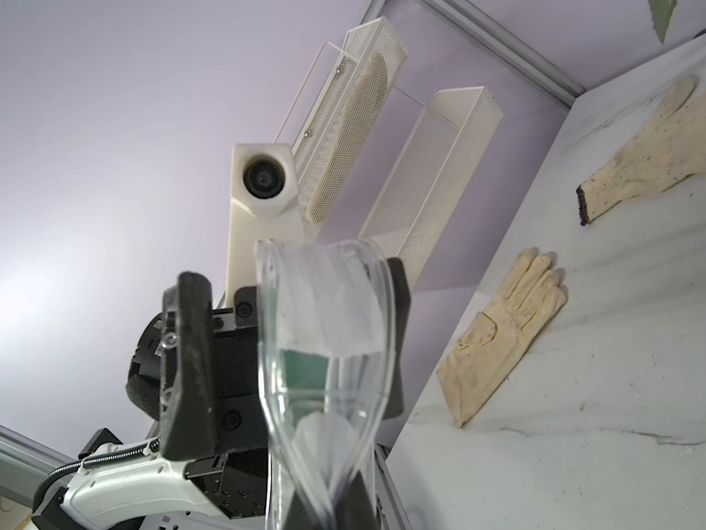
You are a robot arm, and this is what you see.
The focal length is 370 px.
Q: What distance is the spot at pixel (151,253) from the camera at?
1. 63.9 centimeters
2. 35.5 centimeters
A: 1.
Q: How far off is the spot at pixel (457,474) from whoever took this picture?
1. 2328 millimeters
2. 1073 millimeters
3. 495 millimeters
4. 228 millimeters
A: 3.
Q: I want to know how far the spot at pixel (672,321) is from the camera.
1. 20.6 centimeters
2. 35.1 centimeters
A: 2.
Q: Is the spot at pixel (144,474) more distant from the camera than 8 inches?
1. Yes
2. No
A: 1.
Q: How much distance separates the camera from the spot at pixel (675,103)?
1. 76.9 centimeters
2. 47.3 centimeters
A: 2.
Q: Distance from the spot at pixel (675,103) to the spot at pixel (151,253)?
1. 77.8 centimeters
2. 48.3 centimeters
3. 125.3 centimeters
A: 1.
